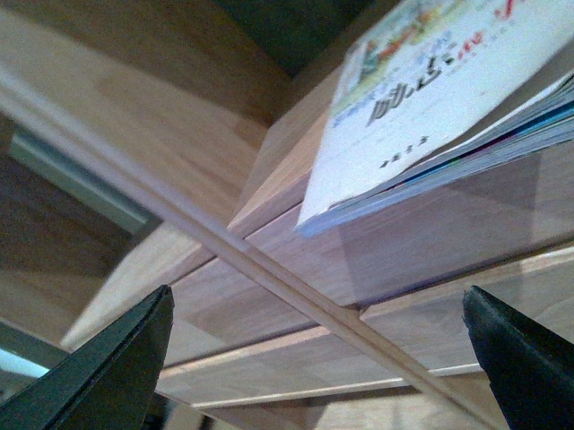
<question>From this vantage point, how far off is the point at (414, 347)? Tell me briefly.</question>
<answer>The z-distance from the camera to the point at (414, 347) is 16.0 inches.</answer>
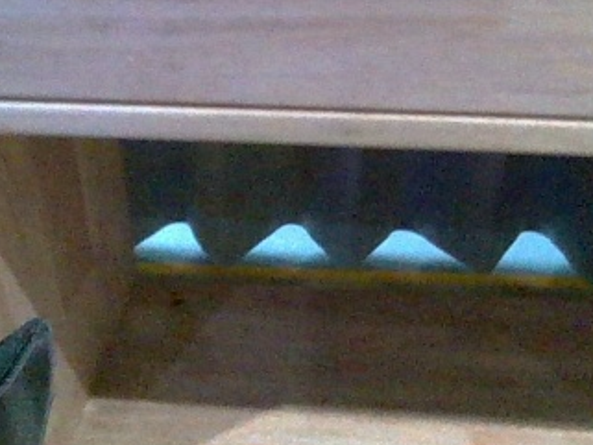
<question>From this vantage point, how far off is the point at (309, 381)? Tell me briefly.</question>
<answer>The z-distance from the camera to the point at (309, 381) is 27.2 inches.</answer>
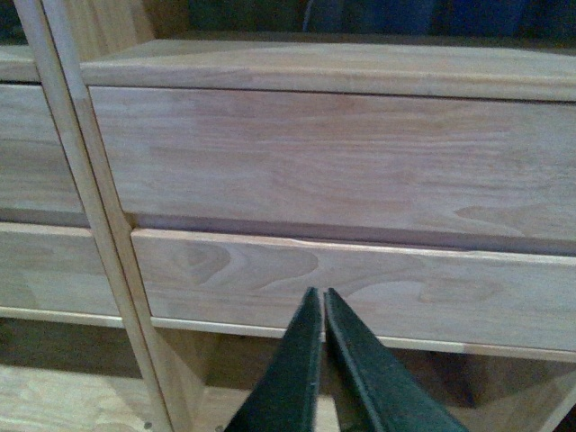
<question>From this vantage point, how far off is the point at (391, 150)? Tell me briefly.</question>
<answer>The z-distance from the camera to the point at (391, 150) is 12.6 inches.</answer>
